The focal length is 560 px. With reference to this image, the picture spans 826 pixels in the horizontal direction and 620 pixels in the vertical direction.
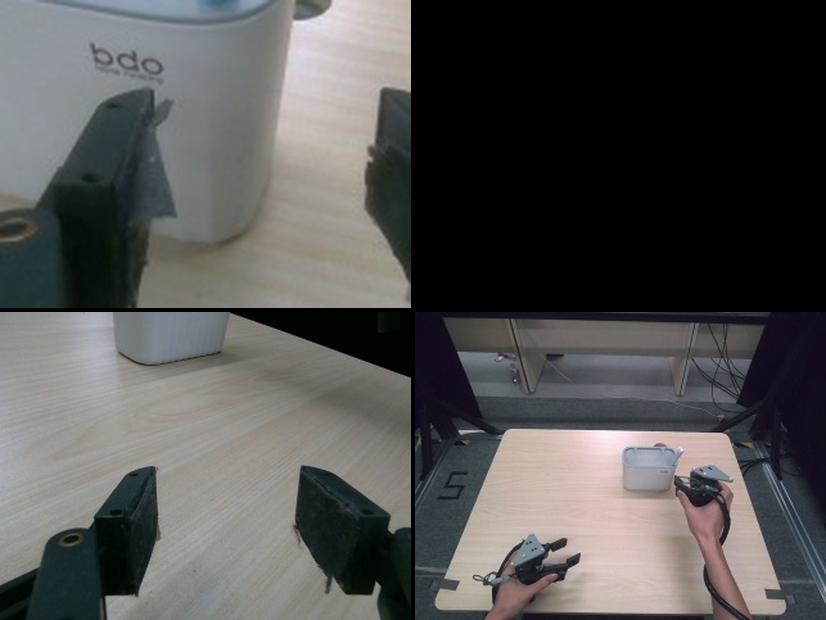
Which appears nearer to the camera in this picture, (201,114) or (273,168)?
(201,114)

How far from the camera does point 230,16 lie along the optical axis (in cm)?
13.3

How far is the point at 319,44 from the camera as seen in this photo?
11.86 inches

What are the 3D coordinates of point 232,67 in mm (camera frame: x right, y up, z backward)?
(7, 23, -148)

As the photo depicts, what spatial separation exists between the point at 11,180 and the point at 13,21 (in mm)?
96

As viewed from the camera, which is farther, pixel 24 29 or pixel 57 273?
pixel 24 29

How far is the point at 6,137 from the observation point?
0.664 feet

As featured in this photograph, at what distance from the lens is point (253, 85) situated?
16.0 centimetres

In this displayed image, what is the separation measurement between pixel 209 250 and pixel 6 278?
164 millimetres

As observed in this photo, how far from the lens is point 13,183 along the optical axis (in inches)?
9.03

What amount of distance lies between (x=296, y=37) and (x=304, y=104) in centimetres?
5.3

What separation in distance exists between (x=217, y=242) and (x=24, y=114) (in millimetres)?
89

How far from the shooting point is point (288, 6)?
0.151 meters

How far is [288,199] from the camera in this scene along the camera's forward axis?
9.30 inches

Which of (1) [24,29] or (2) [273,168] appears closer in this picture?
(1) [24,29]

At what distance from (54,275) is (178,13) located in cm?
8.6

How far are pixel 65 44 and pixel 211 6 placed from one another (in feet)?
0.143

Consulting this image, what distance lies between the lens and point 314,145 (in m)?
0.255

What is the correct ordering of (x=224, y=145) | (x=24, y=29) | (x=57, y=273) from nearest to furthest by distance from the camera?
(x=57, y=273) → (x=24, y=29) → (x=224, y=145)

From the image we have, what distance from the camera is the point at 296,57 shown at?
0.966 feet

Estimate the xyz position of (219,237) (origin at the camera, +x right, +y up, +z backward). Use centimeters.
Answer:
(0.6, -3.2, -22.1)

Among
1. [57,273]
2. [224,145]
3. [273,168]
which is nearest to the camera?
[57,273]

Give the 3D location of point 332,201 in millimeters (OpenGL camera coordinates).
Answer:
(53, -19, -235)
